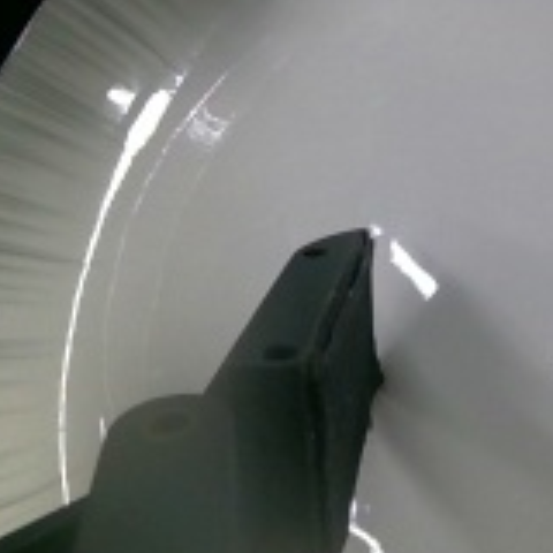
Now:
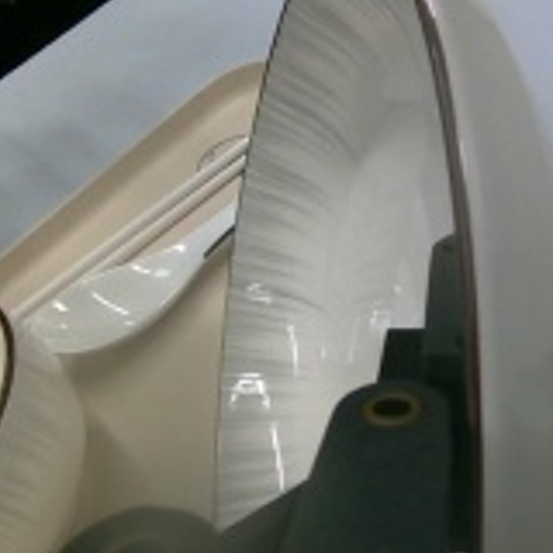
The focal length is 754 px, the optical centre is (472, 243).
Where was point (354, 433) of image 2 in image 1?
on the gripper
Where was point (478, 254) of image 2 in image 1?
moved
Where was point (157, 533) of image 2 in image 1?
on the gripper
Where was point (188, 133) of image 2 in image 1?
hidden
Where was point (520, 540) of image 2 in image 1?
moved
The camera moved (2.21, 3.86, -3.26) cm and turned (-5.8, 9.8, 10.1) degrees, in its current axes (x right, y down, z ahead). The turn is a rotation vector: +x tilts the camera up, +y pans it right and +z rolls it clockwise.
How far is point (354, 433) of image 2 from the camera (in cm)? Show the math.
Match in image 1: it moves with the camera, so can't triangulate
Estimated depth ≈ 6.9 cm
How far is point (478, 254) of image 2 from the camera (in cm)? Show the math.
Match in image 1: it moved, so can't triangulate
Estimated depth ≈ 7.6 cm
